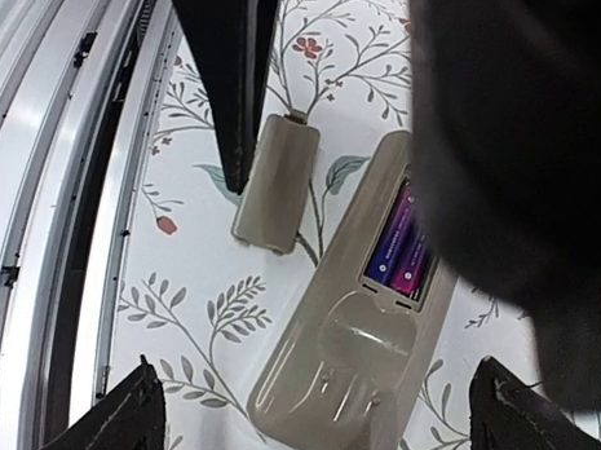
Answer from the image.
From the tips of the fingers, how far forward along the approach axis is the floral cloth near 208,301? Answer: 0.048 m
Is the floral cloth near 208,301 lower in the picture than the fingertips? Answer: no
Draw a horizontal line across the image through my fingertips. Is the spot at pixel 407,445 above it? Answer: no
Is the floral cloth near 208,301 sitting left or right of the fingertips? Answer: left
